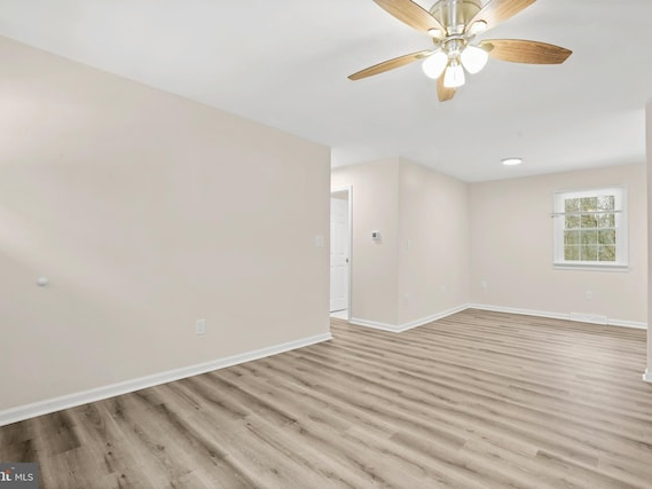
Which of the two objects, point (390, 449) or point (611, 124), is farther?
point (611, 124)

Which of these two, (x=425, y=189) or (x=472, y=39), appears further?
(x=425, y=189)

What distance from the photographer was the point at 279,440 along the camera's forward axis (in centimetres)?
199

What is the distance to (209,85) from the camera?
272cm

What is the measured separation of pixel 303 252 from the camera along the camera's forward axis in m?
3.95

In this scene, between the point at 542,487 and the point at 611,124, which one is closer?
the point at 542,487

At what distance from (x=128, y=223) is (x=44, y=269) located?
1.96 feet

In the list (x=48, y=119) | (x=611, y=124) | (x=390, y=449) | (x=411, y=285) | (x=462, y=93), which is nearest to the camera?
(x=390, y=449)

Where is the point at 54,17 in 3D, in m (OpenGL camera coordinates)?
(-1.54, 1.29, -1.96)

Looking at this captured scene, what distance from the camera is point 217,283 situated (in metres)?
3.16

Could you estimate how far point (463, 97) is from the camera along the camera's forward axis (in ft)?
9.40

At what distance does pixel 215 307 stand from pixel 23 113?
1.93m

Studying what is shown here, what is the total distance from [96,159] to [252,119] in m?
1.45

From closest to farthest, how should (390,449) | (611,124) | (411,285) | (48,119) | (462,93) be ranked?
(390,449) < (48,119) < (462,93) < (611,124) < (411,285)

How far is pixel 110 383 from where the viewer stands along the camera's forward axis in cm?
253

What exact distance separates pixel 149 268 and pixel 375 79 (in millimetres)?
2274

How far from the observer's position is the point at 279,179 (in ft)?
12.1

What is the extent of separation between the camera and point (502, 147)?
422 centimetres

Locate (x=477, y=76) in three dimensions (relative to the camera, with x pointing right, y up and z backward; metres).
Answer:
(1.10, 1.23, -2.52)

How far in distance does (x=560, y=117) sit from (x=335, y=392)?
325 centimetres

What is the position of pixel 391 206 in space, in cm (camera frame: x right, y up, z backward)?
(89, 52, -471)

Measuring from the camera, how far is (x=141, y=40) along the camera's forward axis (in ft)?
7.07

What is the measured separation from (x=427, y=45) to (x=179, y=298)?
8.65 ft
